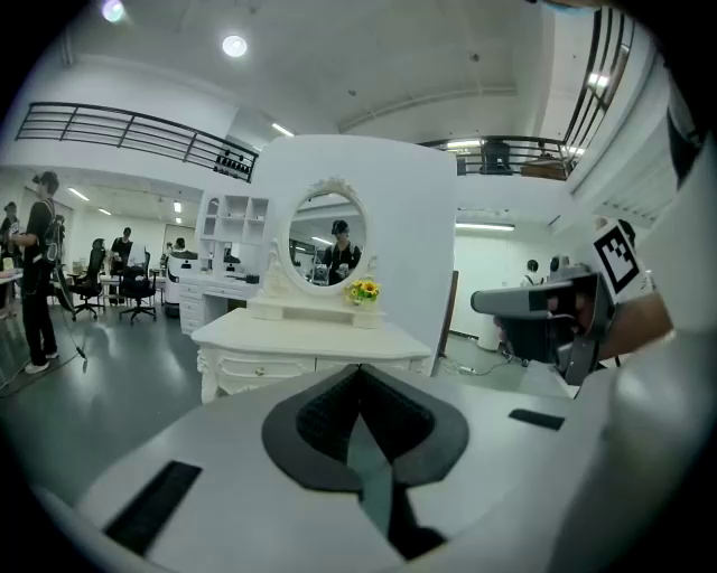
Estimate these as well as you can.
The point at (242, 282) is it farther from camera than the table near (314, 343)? yes
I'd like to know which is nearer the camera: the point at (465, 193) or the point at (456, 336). the point at (465, 193)
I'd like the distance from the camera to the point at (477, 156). 2.14 m
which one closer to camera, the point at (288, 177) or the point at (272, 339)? the point at (272, 339)
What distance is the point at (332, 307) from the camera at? 0.90 m
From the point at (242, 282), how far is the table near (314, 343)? 1.79 m
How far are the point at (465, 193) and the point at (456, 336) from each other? 2.90 m
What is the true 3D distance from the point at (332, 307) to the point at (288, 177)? 2.28 m
